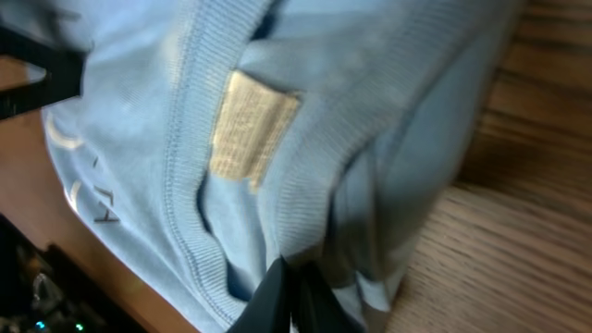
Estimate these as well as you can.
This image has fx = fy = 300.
**left or right to line up w/ the small tag at 257,109?**
left

**Advance the TCP 5 centimetres along its approach direction: would it remain short of the small tag at 257,109?**
no

**Before grasping, in my camera's picture, do I need to go up or down to point straight at the small tag at 257,109?**
up

